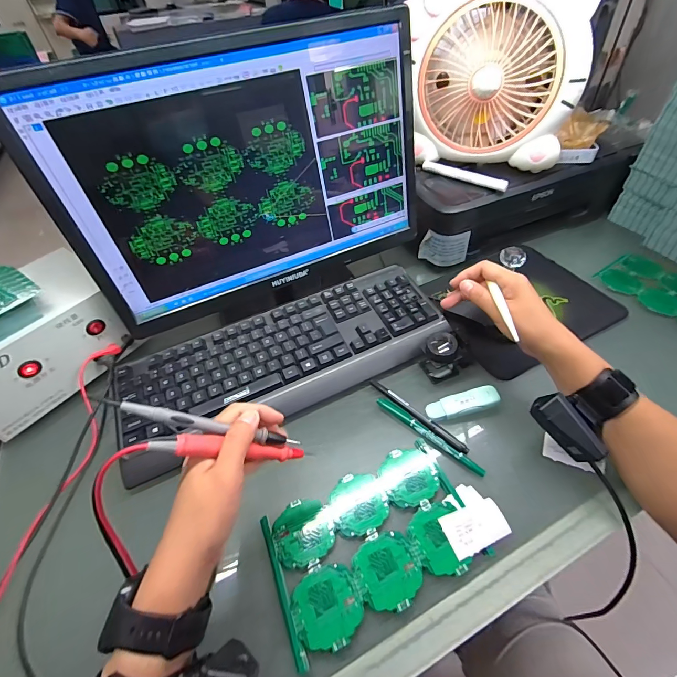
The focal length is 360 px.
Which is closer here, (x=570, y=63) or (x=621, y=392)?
(x=621, y=392)

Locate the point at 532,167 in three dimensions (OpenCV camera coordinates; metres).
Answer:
(0.309, -0.272, 0.541)

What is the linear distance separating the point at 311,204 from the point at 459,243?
25.6 cm

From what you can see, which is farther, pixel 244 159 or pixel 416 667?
pixel 244 159

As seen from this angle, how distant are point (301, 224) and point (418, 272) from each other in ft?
1.13

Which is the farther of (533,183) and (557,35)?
(533,183)

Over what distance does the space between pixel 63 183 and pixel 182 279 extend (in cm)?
41.0

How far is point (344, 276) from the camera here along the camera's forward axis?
2.040 ft

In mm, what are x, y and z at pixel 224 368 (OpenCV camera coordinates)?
(-146, 36, 473)

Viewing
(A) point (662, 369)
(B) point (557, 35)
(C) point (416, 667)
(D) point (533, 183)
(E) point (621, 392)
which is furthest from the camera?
(D) point (533, 183)

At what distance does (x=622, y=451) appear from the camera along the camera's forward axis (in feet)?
1.15

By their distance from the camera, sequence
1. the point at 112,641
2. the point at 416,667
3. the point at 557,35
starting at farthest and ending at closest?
the point at 557,35, the point at 416,667, the point at 112,641

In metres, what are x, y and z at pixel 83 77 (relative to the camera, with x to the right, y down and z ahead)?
(-0.235, -0.242, 0.319)

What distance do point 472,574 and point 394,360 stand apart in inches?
9.34

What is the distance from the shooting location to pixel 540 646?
1.681ft

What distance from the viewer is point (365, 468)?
41.1 centimetres

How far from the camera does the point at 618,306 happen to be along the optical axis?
521 millimetres

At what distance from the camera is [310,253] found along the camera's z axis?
521mm

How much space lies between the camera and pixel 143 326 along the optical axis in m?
0.49

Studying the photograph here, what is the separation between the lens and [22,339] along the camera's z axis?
42.5 cm

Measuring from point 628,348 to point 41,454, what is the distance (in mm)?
832

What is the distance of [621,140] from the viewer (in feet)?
2.08

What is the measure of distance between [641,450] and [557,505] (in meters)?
0.09
